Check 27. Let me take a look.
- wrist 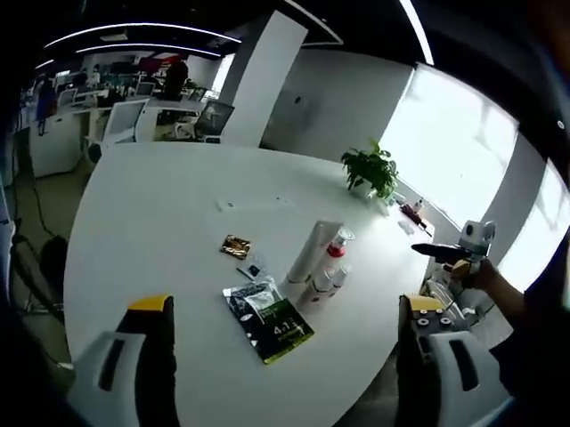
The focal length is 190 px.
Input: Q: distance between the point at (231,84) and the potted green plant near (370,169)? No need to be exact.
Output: 258 cm
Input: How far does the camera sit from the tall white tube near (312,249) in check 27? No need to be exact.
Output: 31 cm
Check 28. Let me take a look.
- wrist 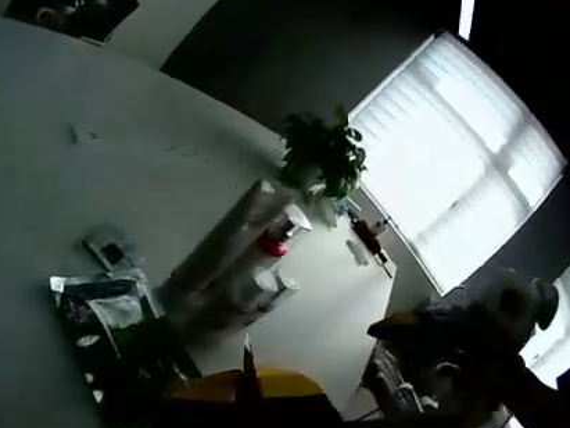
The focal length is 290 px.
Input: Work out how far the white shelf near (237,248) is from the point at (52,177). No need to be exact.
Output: 25 cm
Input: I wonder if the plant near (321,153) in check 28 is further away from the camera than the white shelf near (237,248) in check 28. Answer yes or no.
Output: Yes
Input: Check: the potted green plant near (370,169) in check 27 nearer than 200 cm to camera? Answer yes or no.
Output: Yes
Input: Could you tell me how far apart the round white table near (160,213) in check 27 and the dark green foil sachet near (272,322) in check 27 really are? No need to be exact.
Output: 37 cm
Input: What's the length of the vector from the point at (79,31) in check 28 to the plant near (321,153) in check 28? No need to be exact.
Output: 179 cm
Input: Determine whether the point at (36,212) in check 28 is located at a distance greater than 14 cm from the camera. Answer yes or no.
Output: Yes
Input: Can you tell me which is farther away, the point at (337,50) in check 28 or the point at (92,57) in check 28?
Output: The point at (337,50) in check 28
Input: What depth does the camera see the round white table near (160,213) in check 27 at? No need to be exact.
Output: 41 cm
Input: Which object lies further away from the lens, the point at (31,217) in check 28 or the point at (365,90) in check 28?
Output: The point at (365,90) in check 28
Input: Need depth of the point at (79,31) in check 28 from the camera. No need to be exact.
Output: 131 cm
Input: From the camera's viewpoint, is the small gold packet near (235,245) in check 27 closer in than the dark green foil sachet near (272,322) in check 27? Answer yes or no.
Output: No
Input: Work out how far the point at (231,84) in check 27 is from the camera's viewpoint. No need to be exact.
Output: 231 cm
